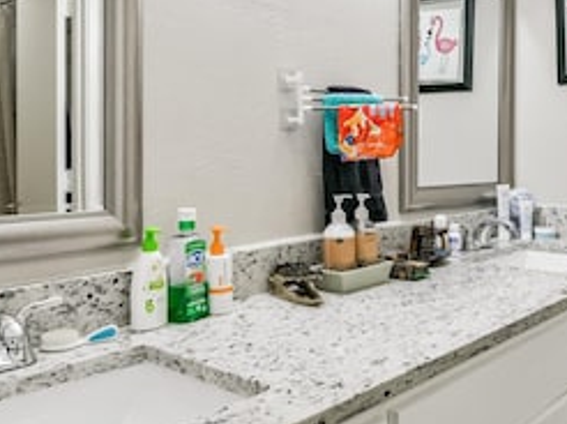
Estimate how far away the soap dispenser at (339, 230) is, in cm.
151.1
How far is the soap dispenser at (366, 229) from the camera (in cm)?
157.1
